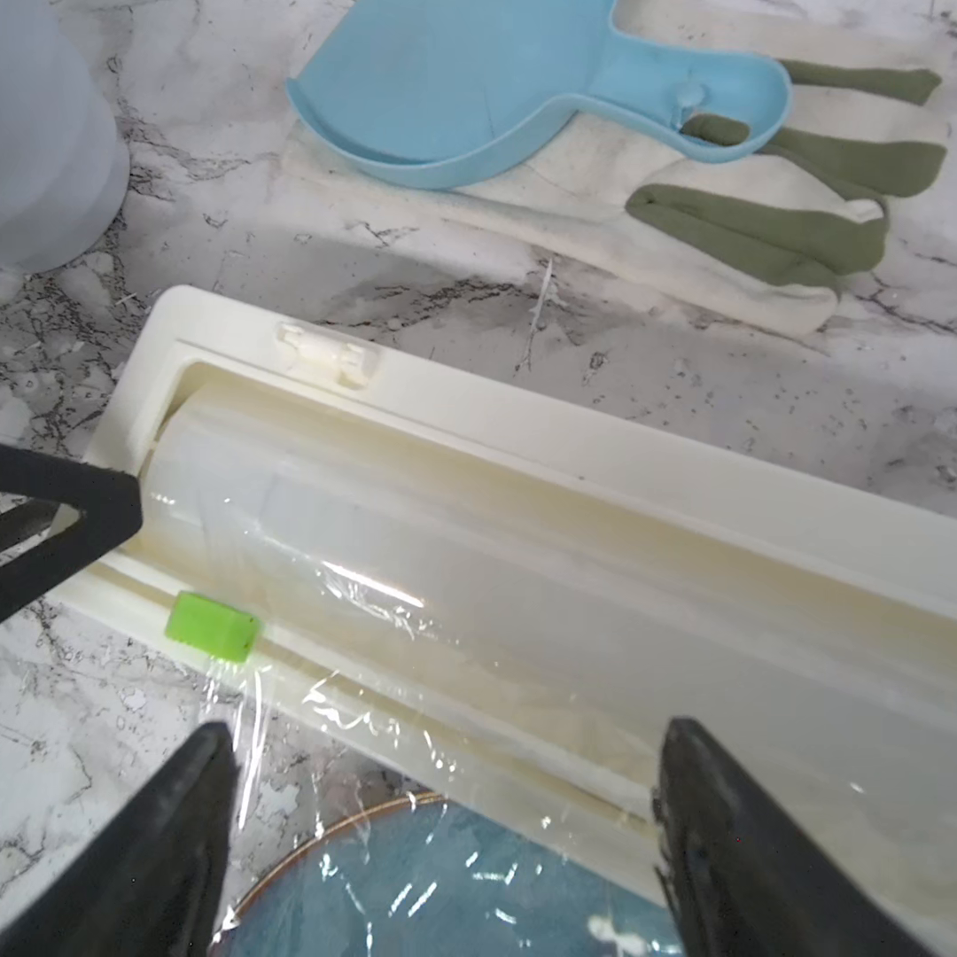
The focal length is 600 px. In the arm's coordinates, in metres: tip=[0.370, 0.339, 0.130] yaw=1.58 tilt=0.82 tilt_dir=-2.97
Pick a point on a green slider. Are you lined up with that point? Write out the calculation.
Green slider: at (206, 622)
Where the gripper would land if it went straight down: (470, 725)
Error right in the picture ≈ -0.066 m
Error up in the picture ≈ 0.021 m
Picture right, in the arm's axes = (cos(yaw), sin(yaw)) = (cos(1.58), sin(1.58)) = (-0.009, 1.000)
Picture up, in the arm's axes = (-sin(yaw), cos(yaw)) = (-1.000, -0.009)
Move = error right × picture right + error up × picture up = -0.066 × (-0.009, 1.000) + 0.021 × (-1.000, -0.009) = (-0.020, -0.066) m
New position = tip + move = (0.370, 0.339) + (-0.020, -0.066) = (0.350, 0.273) m
Distance to move = √((-0.020)² + (-0.066)²) = 0.069 m
Lined up (within 0.02 m)? 0.069 ≥ 0.02, so no
